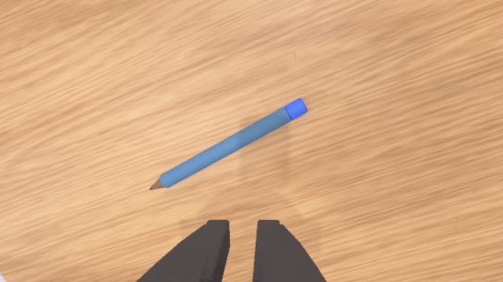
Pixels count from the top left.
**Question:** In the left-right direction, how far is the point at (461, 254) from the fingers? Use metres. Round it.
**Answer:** It comes to 0.14m to the right.

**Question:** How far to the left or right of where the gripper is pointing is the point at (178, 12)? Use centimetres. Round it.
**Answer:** About 5cm to the left, I think.

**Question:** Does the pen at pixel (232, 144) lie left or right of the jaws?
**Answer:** Easy: left.

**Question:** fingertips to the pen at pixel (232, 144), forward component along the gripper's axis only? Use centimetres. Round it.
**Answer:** About 7cm along the axis.

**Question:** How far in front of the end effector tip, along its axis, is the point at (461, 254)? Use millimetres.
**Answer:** 72mm in the pointing direction.

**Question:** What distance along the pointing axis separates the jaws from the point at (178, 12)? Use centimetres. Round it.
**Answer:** 8cm in the pointing direction.

